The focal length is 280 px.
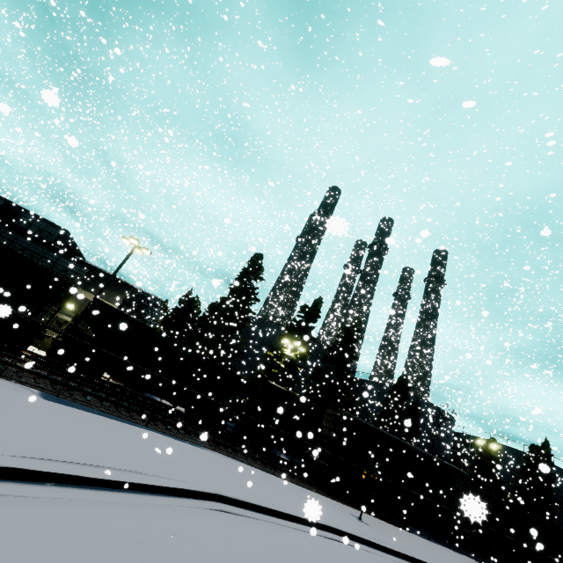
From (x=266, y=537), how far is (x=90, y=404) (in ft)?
29.2

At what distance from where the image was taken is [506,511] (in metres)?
21.1

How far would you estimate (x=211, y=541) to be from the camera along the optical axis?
599 centimetres

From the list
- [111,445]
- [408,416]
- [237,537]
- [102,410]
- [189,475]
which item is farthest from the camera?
[408,416]

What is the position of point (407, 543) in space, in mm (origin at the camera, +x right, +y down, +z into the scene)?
(6282, 13023, 14008)

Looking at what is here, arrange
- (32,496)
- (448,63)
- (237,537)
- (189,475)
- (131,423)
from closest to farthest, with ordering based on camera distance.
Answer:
(448,63), (32,496), (237,537), (189,475), (131,423)

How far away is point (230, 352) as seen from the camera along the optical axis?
106 ft

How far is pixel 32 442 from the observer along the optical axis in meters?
5.93

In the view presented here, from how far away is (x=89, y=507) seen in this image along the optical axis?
202 inches

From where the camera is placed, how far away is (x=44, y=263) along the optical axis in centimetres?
2472

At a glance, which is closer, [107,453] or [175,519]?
[175,519]

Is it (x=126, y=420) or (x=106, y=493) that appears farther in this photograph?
(x=126, y=420)

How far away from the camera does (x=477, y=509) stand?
75.7 inches

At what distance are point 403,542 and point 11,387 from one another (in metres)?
18.3

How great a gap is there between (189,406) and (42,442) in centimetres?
1433

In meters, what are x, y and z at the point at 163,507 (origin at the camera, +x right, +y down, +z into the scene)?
(-2.73, 5.20, 6.49)

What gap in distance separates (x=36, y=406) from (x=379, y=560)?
41.6 feet

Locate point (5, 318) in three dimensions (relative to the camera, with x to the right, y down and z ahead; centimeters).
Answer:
(-1355, 184, 1383)

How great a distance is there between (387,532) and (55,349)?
2128 centimetres

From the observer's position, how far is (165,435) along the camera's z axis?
14500mm

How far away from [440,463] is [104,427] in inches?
888

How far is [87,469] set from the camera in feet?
18.9

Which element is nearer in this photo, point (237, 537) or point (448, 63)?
point (448, 63)
